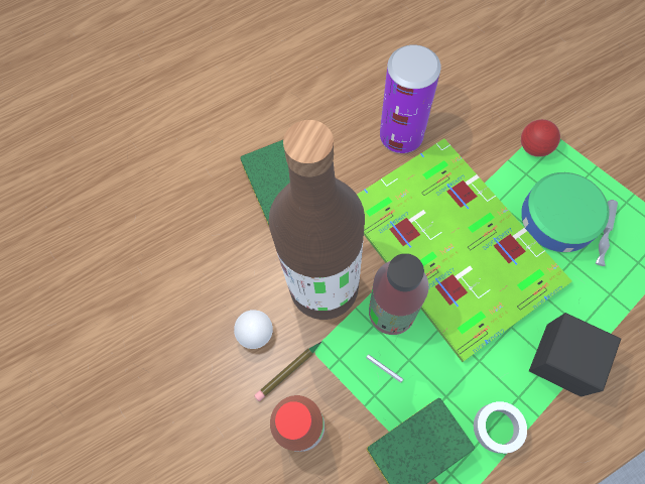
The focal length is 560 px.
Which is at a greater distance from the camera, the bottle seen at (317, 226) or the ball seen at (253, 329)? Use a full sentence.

When the bottle seen at (317, 226) and the ball seen at (253, 329) are compared by camera distance, the farther is the ball.

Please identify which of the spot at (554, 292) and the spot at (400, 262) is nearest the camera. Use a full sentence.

Of the spot at (400, 262) and the spot at (554, 292), the one nearer the lens is the spot at (400, 262).

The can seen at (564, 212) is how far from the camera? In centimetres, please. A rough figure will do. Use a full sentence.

Looking through the camera, the can seen at (564, 212) is about 60cm away.

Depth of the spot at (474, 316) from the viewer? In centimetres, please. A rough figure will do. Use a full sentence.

In camera coordinates, the spot at (474, 316) has a depth of 59cm.

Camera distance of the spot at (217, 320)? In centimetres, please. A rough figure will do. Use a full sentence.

Looking through the camera, the spot at (217, 320) is about 60cm away.

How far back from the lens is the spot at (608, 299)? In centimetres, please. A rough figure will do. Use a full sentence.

The camera sees the spot at (608, 299) at a depth of 60cm.

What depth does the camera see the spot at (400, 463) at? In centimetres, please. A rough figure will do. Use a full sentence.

In camera coordinates, the spot at (400, 463) has a depth of 52cm.

